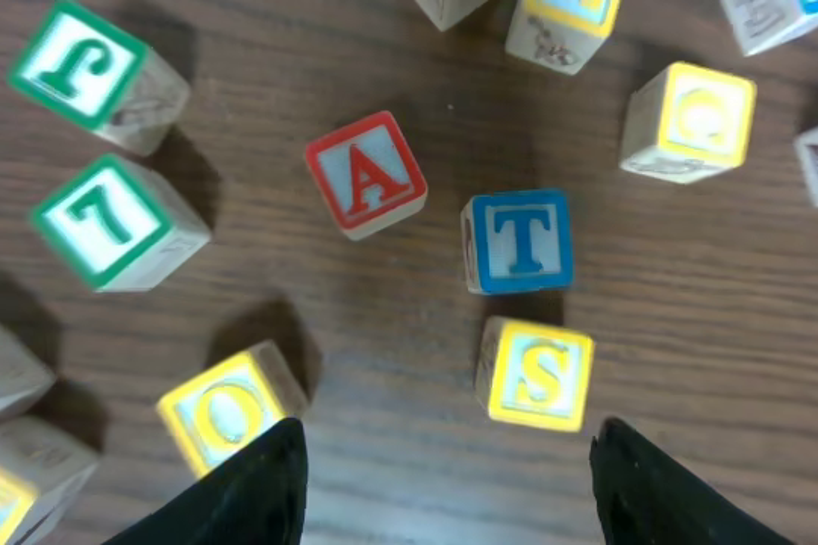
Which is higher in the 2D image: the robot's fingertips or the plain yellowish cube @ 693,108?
the plain yellowish cube @ 693,108
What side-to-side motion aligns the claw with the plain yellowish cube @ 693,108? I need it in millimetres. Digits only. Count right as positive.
81
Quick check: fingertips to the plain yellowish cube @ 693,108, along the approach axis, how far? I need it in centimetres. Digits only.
9.5
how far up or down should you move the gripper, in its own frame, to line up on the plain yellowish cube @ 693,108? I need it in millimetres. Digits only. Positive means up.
50
